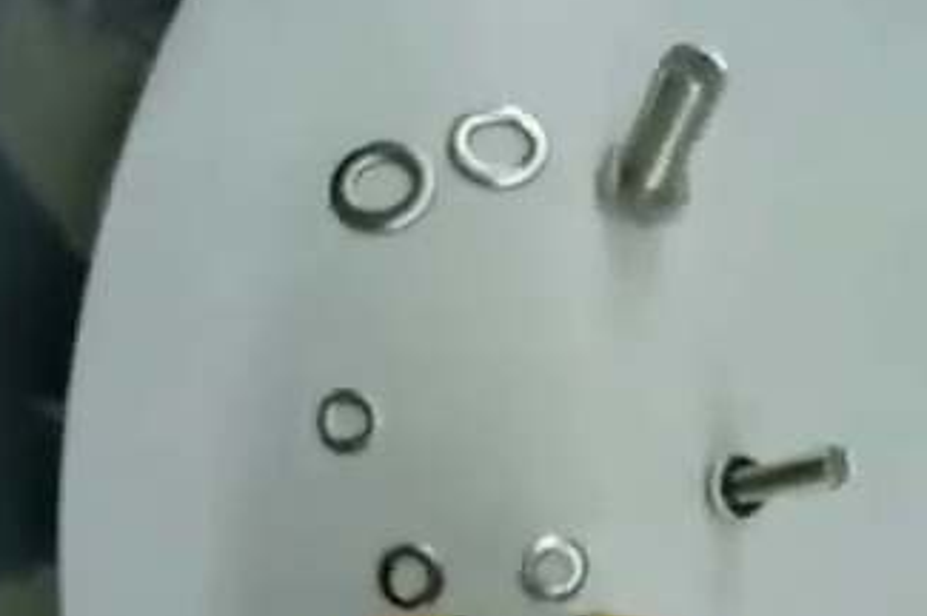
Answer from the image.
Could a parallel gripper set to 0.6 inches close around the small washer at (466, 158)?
No

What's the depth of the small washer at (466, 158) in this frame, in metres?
Somewhere near 0.203 metres.

